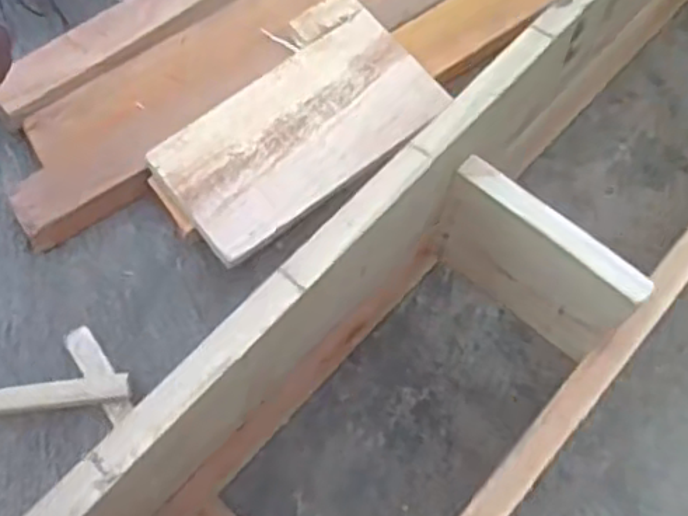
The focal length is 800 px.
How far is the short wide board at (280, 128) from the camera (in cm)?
66.8
